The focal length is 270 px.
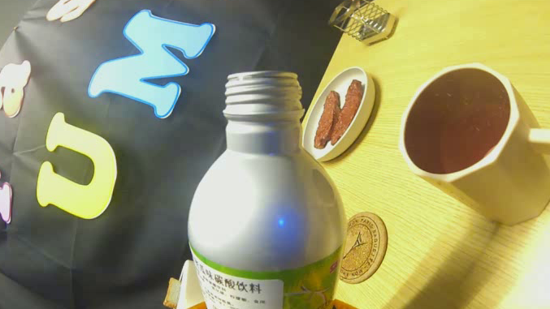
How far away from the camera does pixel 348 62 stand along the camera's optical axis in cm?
62.1

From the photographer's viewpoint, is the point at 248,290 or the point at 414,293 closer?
the point at 248,290

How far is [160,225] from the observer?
0.69 meters

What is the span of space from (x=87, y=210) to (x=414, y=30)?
3.176ft

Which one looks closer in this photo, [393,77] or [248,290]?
[248,290]

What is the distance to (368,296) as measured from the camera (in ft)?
0.84

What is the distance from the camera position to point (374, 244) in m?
0.29

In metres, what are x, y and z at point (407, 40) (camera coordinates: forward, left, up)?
(0.426, -0.250, 0.268)

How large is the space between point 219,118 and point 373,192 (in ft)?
1.64

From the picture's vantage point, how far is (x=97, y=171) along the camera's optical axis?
64.1cm

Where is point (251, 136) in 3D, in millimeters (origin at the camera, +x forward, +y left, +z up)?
(88, 8, 7)

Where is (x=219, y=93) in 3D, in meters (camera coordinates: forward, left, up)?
(0.719, 0.151, 0.199)

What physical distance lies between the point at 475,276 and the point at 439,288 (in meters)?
0.04

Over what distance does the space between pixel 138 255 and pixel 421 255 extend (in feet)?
2.48

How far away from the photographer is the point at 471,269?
0.554 feet

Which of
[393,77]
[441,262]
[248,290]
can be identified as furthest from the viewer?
[393,77]

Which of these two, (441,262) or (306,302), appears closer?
(306,302)

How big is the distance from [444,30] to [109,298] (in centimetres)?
120.9

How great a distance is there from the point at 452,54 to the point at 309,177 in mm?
386

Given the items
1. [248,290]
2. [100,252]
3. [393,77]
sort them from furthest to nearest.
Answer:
1. [100,252]
2. [393,77]
3. [248,290]

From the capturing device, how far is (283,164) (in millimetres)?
88

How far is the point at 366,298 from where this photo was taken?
0.26 meters

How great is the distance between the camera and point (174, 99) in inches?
27.16
